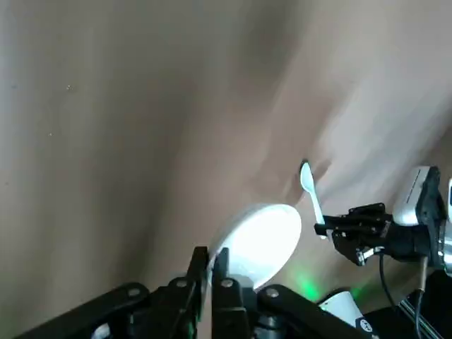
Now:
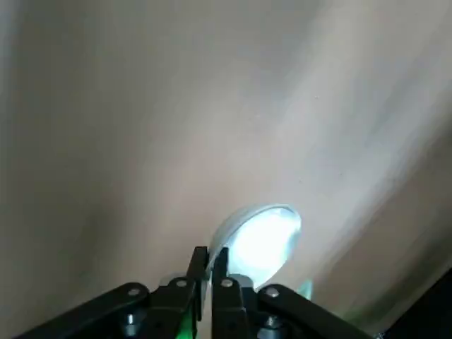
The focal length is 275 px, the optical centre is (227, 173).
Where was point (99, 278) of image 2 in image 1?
[166, 254]
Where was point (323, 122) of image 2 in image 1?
[357, 104]
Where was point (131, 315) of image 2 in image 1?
on the gripper
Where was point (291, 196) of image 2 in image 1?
[327, 173]
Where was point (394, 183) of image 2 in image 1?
[422, 155]
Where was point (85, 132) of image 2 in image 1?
[160, 131]
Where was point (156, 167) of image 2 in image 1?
[214, 155]
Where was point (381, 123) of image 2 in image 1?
[411, 100]
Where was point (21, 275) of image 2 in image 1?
[107, 254]
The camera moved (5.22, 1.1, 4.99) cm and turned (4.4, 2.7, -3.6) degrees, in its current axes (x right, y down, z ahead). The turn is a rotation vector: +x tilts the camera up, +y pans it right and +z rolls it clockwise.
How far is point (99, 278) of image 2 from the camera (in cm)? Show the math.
In image 1: (166, 254)
Lens distortion: small
With the camera's turn undone = (166, 254) rotated by (-4.4, -2.7, 3.6) degrees = (145, 274)
Shift in x = 145 - 99 = 46 px
Pixels from centre = 145 - 227 = -82 px
Depth = (focal length * move right - pixels from centre * move ahead) / shift = (275 * 5.22 - (-82) * 4.99) / 46 = (1435.5 - (-409.18)) / 46 = 1844.68 / 46 = 40.1 cm
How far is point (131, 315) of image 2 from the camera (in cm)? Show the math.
In image 1: it moves with the camera, so can't triangulate
Depth by eye ≈ 9.7 cm
